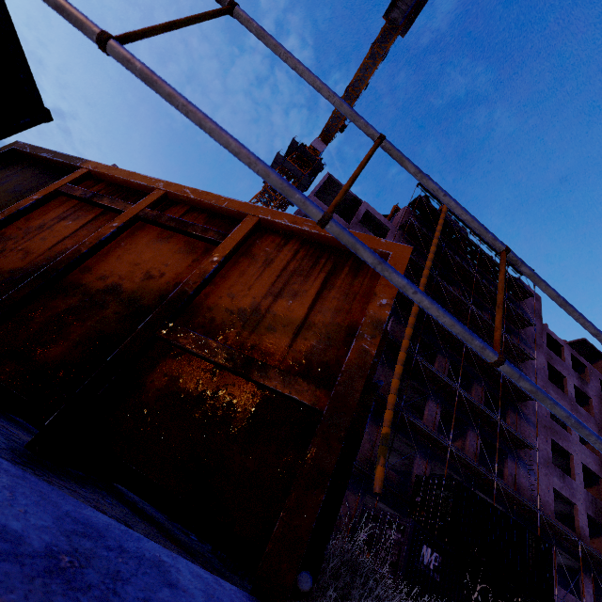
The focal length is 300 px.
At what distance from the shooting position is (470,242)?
2975cm

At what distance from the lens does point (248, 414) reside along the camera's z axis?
1.23m

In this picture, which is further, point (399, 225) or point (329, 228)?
point (399, 225)

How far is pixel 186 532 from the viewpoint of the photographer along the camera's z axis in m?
1.69

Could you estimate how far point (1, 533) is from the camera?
0.42 meters

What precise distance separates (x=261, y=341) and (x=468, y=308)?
28.1 metres

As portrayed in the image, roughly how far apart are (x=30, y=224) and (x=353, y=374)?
2390 millimetres

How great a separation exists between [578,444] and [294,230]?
38.1 metres

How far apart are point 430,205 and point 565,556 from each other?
30434 millimetres

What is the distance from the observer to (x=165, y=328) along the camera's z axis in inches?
56.9

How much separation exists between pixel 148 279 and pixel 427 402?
76.4 ft

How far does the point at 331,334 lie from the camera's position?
1.47m

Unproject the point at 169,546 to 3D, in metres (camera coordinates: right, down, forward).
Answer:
(-0.51, 0.96, 1.17)

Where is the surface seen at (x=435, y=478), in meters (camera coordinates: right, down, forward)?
(6.41, 8.48, 14.40)

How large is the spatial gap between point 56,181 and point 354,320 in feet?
8.71

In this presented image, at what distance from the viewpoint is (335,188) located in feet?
89.7

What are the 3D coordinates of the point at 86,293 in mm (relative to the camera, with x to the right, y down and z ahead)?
(-1191, -44, 1668)

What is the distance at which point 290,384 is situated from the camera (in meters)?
1.26

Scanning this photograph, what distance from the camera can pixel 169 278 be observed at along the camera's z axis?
5.66 feet

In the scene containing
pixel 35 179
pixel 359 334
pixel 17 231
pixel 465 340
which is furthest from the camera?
pixel 35 179

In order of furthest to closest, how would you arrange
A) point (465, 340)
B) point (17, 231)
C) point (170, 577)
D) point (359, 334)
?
1. point (17, 231)
2. point (359, 334)
3. point (465, 340)
4. point (170, 577)

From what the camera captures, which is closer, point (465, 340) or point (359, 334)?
point (465, 340)
